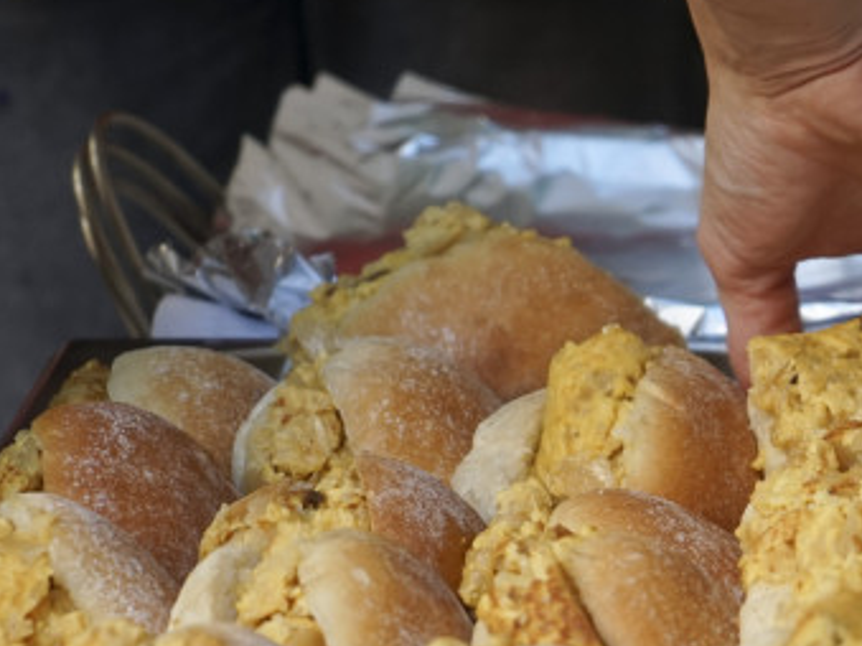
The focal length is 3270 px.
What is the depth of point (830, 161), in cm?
93.9
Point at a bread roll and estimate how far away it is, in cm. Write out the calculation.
Pixel: (476, 301)
Edges: (293, 316), (680, 336)
Apparent span = √((680 - 293)² + (336 - 316)²) = 388 px
Real span ≈ 11.4 cm
Depth = focal length · real span / apparent span = 3270 · 11.4 / 388 = 96.1 cm
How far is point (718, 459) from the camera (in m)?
0.87
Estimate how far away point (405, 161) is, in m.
1.19
